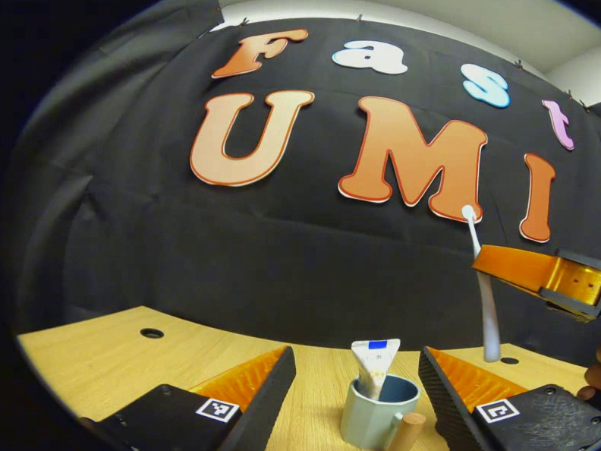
[request] Would you say the surface at 319,245 sits under 0.3 metres away from the camera?
[reply] No
[request] Would you say the surface at 276,75 sits under 0.48 metres away from the camera?
[reply] No
[request] Would you say the surface at 206,300 sits under 1.1 metres away from the camera?
[reply] Yes
[request] Would you say the surface at 204,146 sits under 1.3 metres away from the camera?
[reply] Yes
